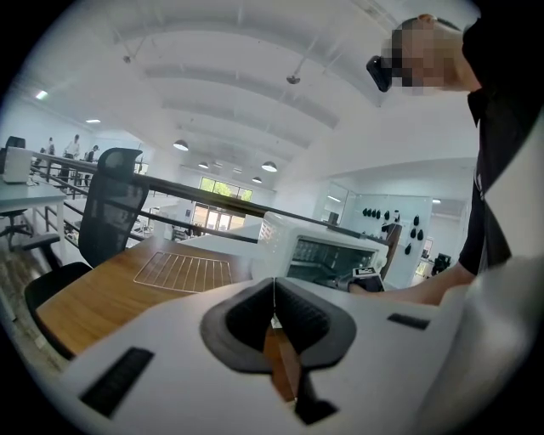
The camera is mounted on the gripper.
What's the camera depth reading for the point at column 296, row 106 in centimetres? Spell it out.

two hundred sixty-six centimetres

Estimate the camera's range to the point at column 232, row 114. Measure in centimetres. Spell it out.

three hundred thirty-two centimetres

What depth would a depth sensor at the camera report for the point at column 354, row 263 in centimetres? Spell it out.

forty-two centimetres

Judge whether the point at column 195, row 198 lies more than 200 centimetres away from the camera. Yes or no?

no

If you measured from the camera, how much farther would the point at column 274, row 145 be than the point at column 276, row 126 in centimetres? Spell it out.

ninety-four centimetres

